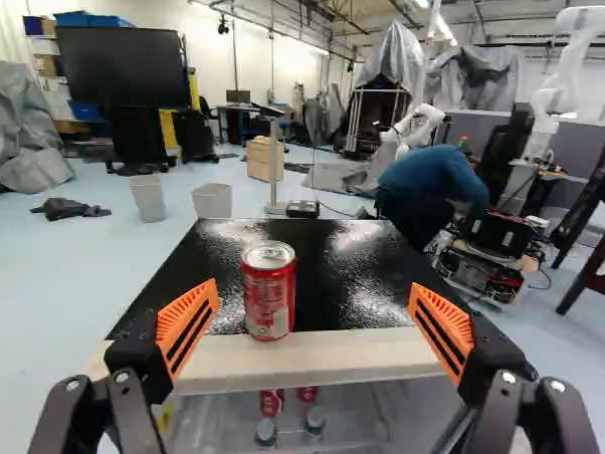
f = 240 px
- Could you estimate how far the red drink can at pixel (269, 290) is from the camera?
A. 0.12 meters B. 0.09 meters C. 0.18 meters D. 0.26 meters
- D. 0.26 meters
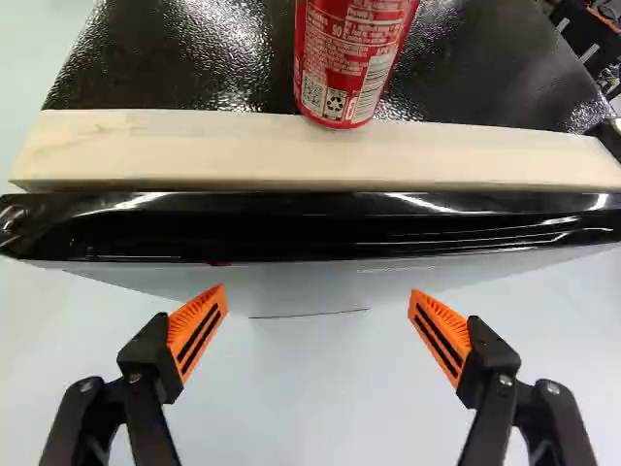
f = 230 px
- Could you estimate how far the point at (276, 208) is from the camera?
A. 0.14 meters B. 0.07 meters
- A. 0.14 meters
